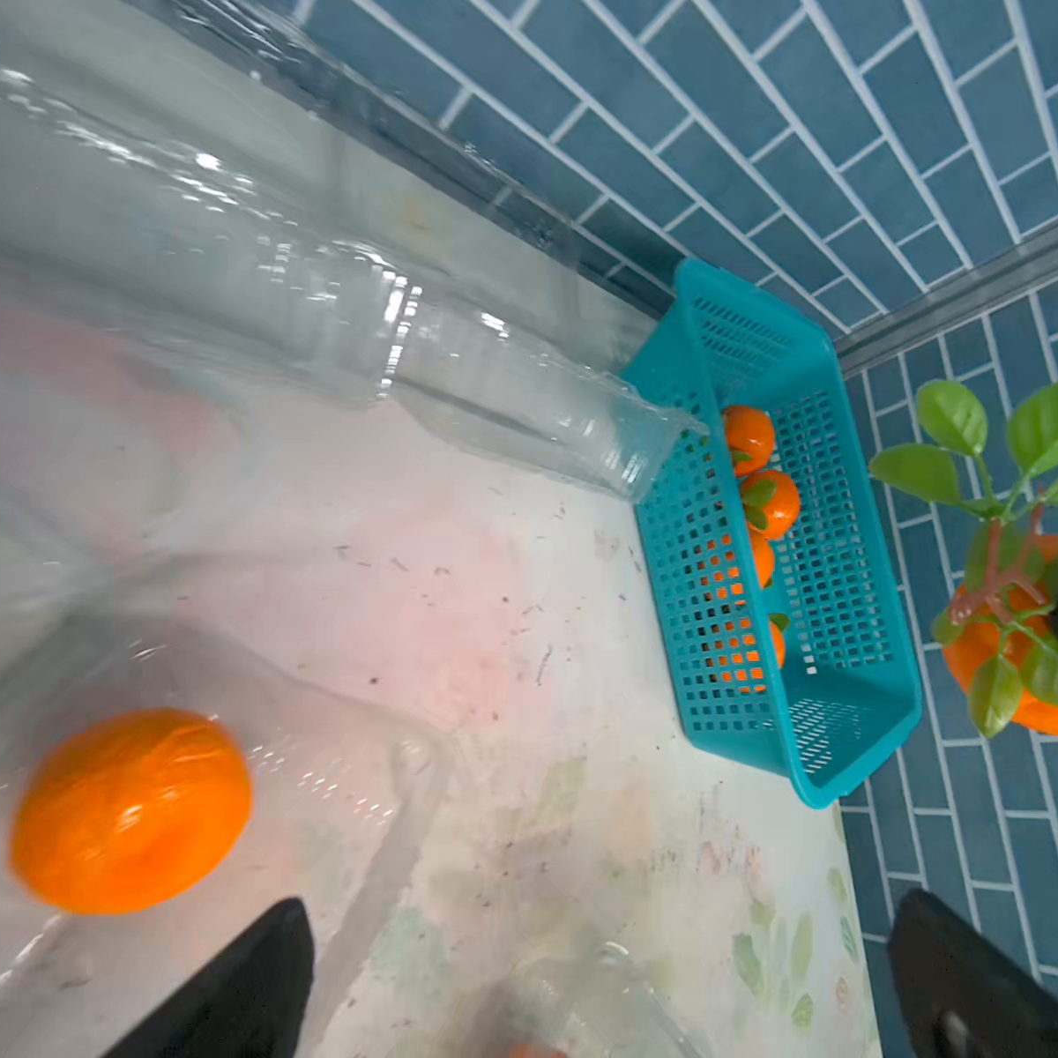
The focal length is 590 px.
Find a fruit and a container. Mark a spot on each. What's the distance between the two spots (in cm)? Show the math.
Fruit: at (137, 802), depth ≈ 17.9 cm
Container: at (812, 718), depth ≈ 51.8 cm
Gap across the image ≈ 33.0 cm
Depth gap = 51.8 − 17.9 = 33.9 cm
Distance = √(gap across the image² + depth gap²) = √(33.0² + 33.9²) = 47.3 cm
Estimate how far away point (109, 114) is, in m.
0.27
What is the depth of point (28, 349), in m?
0.23
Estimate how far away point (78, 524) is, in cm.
22.6
